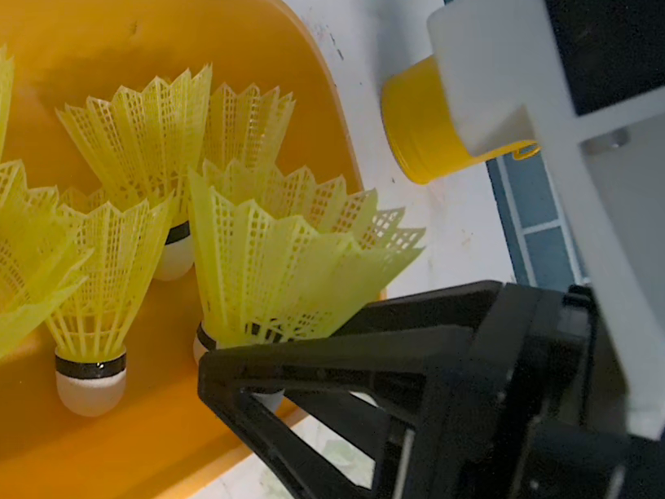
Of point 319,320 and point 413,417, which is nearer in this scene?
point 413,417

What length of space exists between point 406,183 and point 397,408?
1.285 ft

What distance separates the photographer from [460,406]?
0.406 ft

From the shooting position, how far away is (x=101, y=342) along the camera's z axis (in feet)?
0.58

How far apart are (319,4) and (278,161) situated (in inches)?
8.88

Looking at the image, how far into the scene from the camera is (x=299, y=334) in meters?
0.17

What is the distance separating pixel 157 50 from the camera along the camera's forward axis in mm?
232

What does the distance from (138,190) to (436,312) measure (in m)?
0.12

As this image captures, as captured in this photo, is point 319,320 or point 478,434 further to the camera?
point 319,320

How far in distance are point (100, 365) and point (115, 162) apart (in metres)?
0.08

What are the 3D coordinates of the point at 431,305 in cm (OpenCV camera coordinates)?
(2.6, 1.6, 17.9)

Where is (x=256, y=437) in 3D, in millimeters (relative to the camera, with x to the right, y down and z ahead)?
(-23, 53, 165)

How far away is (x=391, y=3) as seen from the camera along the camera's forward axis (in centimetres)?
57.8

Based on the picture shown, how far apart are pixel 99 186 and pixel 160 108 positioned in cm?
4.6

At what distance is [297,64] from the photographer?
27.6 cm

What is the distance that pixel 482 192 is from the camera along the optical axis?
67.1cm

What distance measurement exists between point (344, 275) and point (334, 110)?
5.25 inches

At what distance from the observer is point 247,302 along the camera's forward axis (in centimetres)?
16.9

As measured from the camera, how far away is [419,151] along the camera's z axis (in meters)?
0.50

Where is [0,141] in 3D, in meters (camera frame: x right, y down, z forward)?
(-0.098, -0.032, 0.146)
